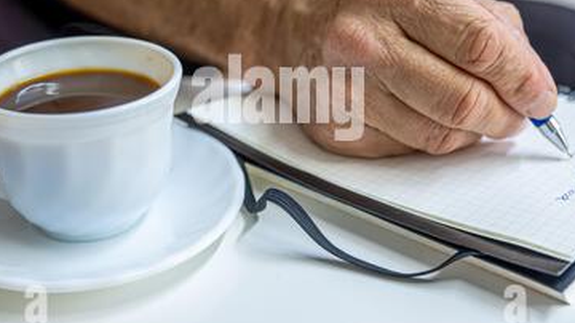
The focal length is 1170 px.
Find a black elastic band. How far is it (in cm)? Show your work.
Position in the image: (321, 237)
Opposite edges: (245, 195), (436, 272)
Size in pixels = √((436 − 245)² + (272 − 195)²) = 206 px
Physical size ≈ 8.3 cm
Depth = focal length × physical size ÷ size in pixels = 1170 × 8.3 ÷ 206 = 47.1 cm
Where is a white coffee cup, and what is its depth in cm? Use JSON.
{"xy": [69, 146], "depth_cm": 42.0}
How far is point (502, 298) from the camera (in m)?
0.43
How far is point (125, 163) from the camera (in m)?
0.43
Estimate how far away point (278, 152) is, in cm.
49.9
